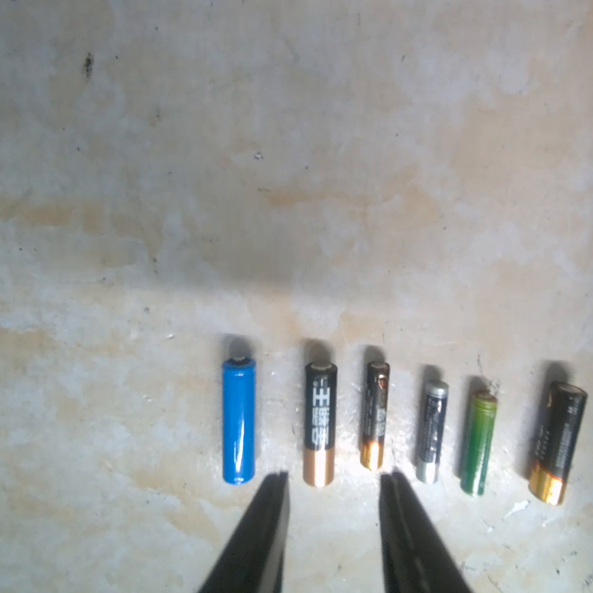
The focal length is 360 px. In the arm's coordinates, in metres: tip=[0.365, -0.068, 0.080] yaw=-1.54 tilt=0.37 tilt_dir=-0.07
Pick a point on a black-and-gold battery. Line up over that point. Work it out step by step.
Black-and-gold battery: at (375, 391)
Going straight down, the gripper lands at: (339, 402)
Gap right in the image ≈ 0.015 m
Gap up in the image ≈ 0.005 m
Image right, in the arm's axes = (cos(yaw), sin(yaw)) = (cos(-1.54), sin(-1.54)) = (0.031, -1.000)
Image up, in the arm's axes = (-sin(yaw), cos(yaw)) = (1.000, 0.031)
Move = gap right × image right + gap up × image up = 0.015 × (0.031, -1.000) + 0.005 × (1.000, 0.031) = (0.005, -0.015) m
New position = tip + move = (0.365, -0.068) + (0.005, -0.015) = (0.370, -0.083) m
Length of the move = √(0.005² + (-0.015)²) = 0.016 m
Lined up before moving (within 0.02 m)? 0.016 < 0.02, so yes
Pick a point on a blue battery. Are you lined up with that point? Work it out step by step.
Blue battery: at (240, 369)
Going straight down, the gripper lands at: (339, 402)
Gap right in the image ≈ -0.040 m
Gap up in the image ≈ 0.015 m
Image right, in the arm's axes = (cos(yaw), sin(yaw)) = (cos(-1.54), sin(-1.54)) = (0.031, -1.000)
Image up, in the arm's axes = (-sin(yaw), cos(yaw)) = (1.000, 0.031)
Move = gap right × image right + gap up × image up = -0.040 × (0.031, -1.000) + 0.015 × (1.000, 0.031) = (0.014, 0.040) m
New position = tip + move = (0.365, -0.068) + (0.014, 0.040) = (0.379, -0.028) m
Length of the move = √(0.014² + 0.040²) = 0.042 m
Lined up (within 0.02 m)? 0.042 ≥ 0.02, so no
